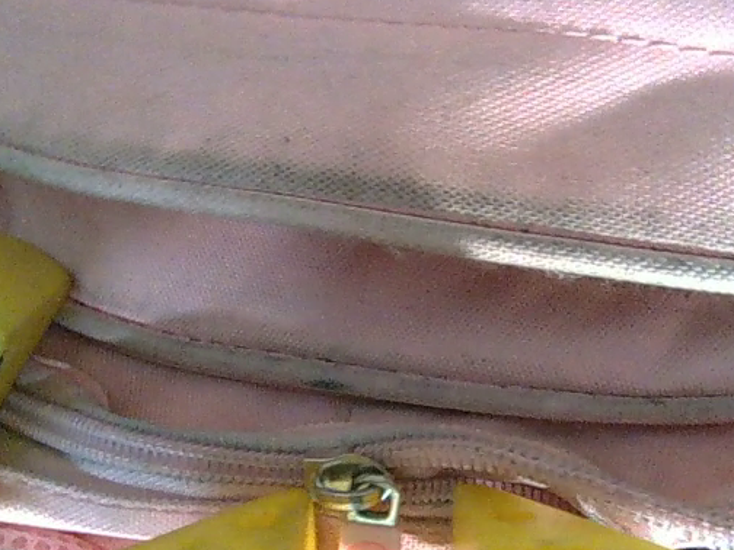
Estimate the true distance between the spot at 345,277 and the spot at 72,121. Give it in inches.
1.9 inches
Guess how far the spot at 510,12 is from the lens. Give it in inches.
3.3 inches
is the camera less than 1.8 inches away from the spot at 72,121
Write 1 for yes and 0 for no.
0
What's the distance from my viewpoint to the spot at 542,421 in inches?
3.8 inches
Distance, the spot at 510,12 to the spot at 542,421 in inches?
2.6 inches
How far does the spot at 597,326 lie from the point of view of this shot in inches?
3.6 inches
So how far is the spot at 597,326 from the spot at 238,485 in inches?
2.5 inches
